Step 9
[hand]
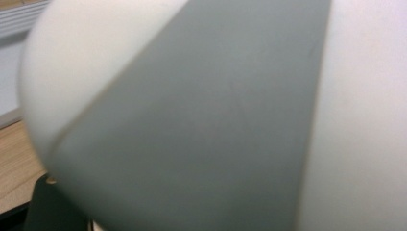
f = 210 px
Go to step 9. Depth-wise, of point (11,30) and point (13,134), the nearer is point (13,134).
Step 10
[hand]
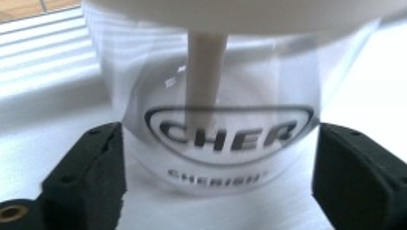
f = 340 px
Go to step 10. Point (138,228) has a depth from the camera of 11.7 cm.
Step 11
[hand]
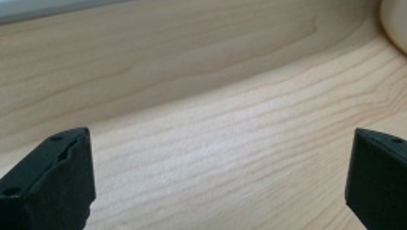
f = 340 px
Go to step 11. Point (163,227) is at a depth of 13.1 cm.
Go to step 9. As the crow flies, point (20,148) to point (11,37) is 12.6 cm.
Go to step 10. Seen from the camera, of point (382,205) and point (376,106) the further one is point (376,106).
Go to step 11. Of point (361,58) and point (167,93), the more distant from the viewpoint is point (361,58).
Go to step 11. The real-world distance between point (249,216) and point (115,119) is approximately 7.5 cm.
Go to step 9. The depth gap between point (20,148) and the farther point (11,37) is 4.9 cm.
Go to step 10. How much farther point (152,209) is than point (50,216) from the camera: 5.6 cm.
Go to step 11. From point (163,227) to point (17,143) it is 7.2 cm.
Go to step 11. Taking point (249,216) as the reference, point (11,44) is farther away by 2.9 cm.
